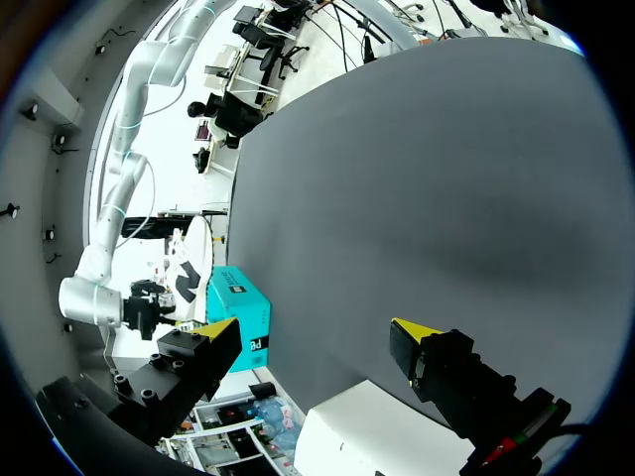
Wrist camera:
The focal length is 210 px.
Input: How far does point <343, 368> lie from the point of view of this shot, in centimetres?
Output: Somewhere near 39.3 cm.
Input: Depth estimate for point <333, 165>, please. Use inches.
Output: I'd say 17.4 in.
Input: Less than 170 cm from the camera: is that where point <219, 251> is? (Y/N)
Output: N
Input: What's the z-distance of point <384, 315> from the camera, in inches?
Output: Roughly 13.0 in from the viewpoint.
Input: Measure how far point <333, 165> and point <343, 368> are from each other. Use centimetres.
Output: Just about 44.7 cm.
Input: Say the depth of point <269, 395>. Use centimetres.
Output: Estimated at 226.1 cm.
